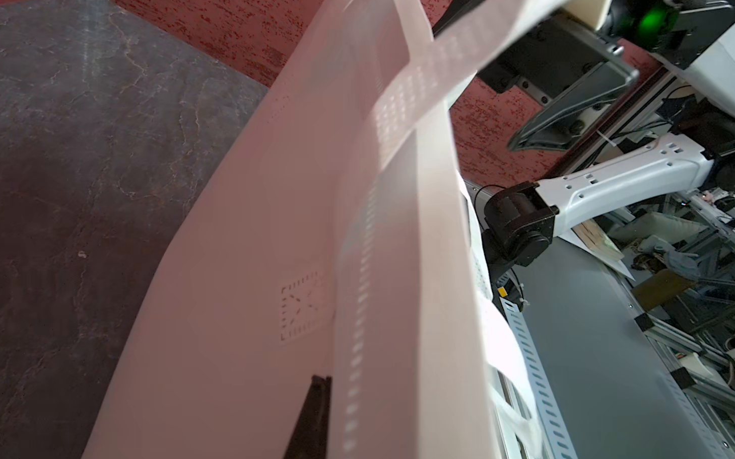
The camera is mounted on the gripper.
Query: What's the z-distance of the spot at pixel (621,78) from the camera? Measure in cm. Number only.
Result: 22.7
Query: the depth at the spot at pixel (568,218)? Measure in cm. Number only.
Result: 47.7
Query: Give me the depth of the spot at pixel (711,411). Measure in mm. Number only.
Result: 708
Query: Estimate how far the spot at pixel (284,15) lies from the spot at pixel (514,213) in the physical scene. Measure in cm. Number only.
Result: 52.5
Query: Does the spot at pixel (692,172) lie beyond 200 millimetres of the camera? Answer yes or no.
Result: yes
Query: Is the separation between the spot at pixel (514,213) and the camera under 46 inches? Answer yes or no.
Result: yes
